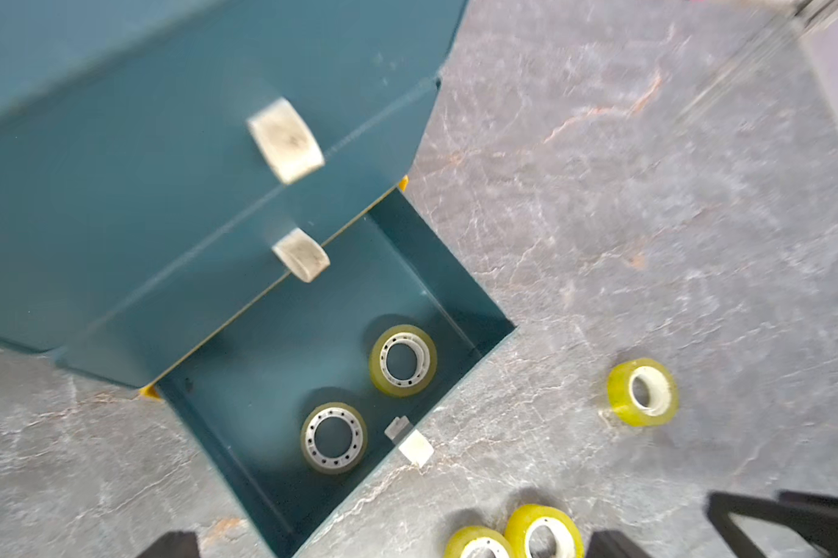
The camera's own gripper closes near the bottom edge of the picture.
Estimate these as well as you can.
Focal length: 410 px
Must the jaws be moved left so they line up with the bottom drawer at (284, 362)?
yes

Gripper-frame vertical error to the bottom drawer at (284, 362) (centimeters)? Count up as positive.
-6.7

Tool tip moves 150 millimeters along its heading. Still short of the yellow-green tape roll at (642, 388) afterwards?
yes

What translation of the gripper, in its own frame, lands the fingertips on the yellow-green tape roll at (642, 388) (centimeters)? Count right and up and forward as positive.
20.5, -10.5, 20.7

